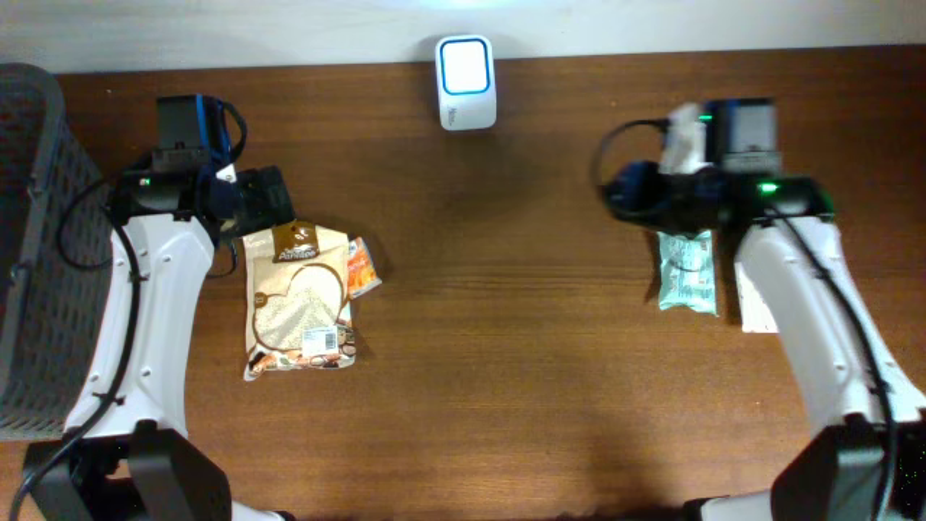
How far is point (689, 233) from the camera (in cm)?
73.7
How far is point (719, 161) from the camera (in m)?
0.621
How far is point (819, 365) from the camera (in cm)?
45.9
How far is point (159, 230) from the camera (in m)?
0.506
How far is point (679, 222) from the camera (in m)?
0.687
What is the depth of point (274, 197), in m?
0.740
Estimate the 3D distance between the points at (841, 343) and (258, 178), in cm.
56.9
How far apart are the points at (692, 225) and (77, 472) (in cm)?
57.3
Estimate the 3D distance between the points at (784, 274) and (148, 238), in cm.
48.5
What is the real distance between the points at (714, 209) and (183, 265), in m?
0.441
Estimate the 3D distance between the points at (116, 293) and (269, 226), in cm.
25.4
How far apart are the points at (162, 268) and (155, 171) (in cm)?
10.2
